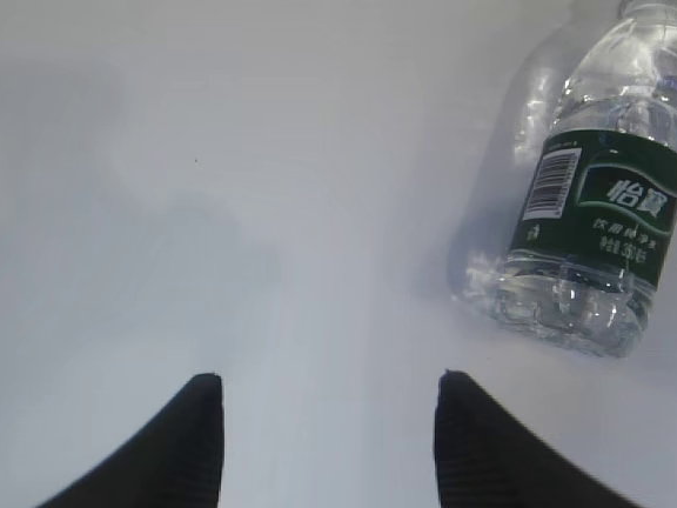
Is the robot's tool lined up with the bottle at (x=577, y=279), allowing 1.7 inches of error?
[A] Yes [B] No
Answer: B
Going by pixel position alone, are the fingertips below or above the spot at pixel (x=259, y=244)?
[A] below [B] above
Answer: A
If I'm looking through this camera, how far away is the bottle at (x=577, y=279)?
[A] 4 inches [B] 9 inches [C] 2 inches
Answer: B
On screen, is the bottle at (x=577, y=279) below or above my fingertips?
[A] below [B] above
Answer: B
